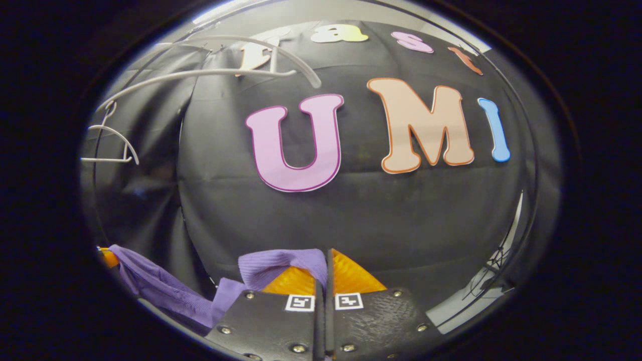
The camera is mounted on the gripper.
The image puts the surface at (x=307, y=201) at a depth of 16 inches.
The image puts the surface at (x=400, y=174) at a depth of 15 inches.
The image puts the surface at (x=394, y=234) at a depth of 15 inches.
The image puts the surface at (x=193, y=182) at a depth of 17 inches.
The image puts the surface at (x=229, y=252) at a depth of 17 inches.
